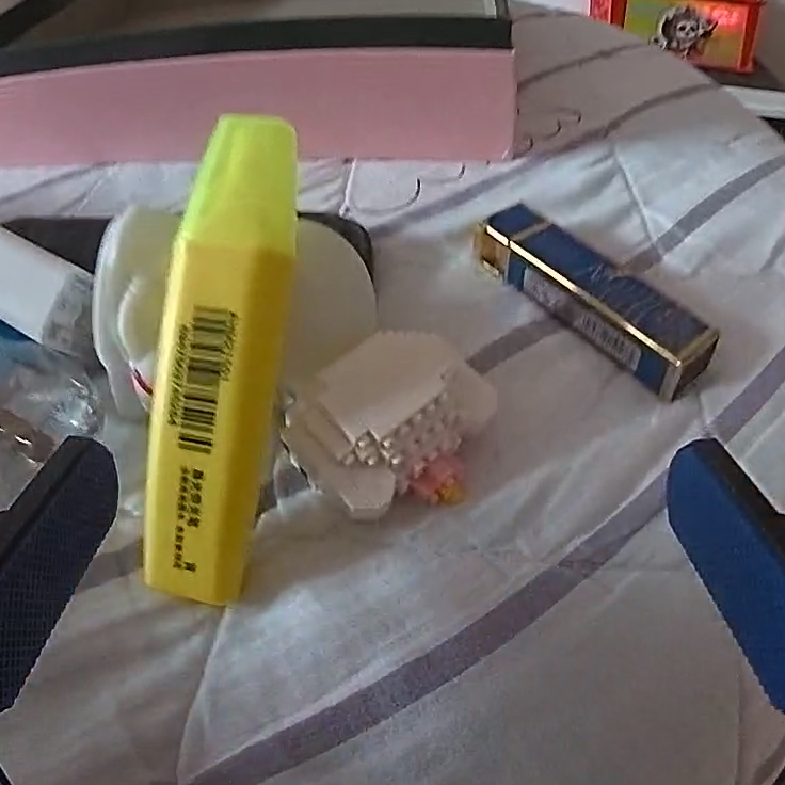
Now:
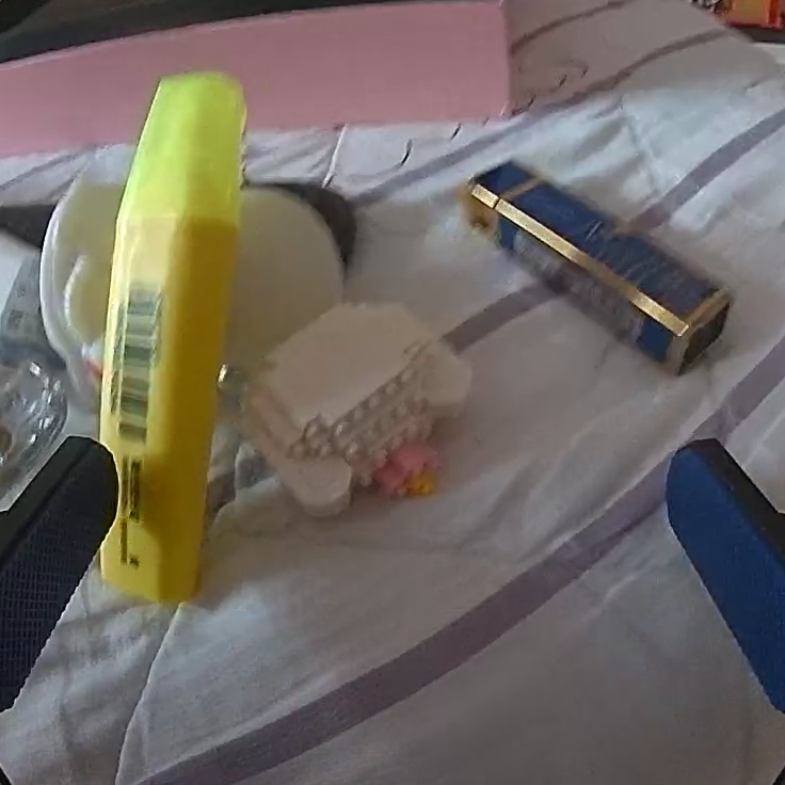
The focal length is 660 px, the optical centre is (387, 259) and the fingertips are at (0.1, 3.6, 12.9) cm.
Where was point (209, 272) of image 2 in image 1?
[269, 297]
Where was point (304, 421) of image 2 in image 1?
[355, 435]
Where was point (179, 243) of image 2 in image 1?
[243, 270]
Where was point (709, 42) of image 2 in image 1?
[693, 95]
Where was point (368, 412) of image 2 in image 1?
[412, 428]
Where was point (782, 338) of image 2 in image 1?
[760, 373]
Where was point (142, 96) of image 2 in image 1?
[164, 122]
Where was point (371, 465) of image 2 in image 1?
[409, 475]
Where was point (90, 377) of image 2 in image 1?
[135, 389]
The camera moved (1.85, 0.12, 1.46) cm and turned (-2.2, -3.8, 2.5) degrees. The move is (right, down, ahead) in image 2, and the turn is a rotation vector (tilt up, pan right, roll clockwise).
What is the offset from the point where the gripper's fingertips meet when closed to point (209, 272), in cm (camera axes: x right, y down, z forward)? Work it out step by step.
Same point in image 1: (269, 297)
Lens distortion: small
Without the rotation = (269, 297) rotated by (2.2, 3.8, -2.5) degrees = (315, 275)
Shift in x = 315 - 209 = 106 px
Pixels from centre = 315 - 387 = -72 px
Depth = (focal length * move right - pixels from centre * move ahead) / shift = (660 * 1.85 - (-72) * 1.46) / 106 = (1221 - (-105.12)) / 106 = 1326.12 / 106 = 12.5 cm
Right of the camera = (x - centre x) * depth / focal length = (209 - 387) * 12.5 / 660 = -3.4 cm
Down from the camera = (y - centre y) * depth / focal length = (272 - 259) * 12.5 / 660 = 0.2 cm
From the fingertips = (right, down, depth) - fingertips = (-3.4, 0.2, 12.5) - (0.1, 3.6, 12.9) = (-3.5, -3.4, -0.4) cm
Between the fingers? no
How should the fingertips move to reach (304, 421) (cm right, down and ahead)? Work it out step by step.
Same point in image 1: (355, 435)
Lens distortion: small
Without the rotation = (355, 435) rotated by (2.2, 3.8, -2.5) degrees = (406, 408)
Shift in x = 406 - 304 = 102 px
Pixels from centre = 406 - 387 = 19 px
Depth = (focal length * move right - pixels from centre * move ahead) / shift = (660 * 1.85 - 19 * 1.46) / 102 = (1221 - 27.74) / 102 = 1193.26 / 102 = 11.7 cm
Right of the camera = (x - centre x) * depth / focal length = (304 - 387) * 11.7 / 660 = -1.5 cm
Down from the camera = (y - centre y) * depth / focal length = (421 - 259) * 11.7 / 660 = 2.9 cm
From the fingertips = (right, down, depth) - fingertips = (-1.5, 2.9, 11.7) - (0.1, 3.6, 12.9) = (-1.6, -0.7, -1.2) cm
Between the fingers? yes
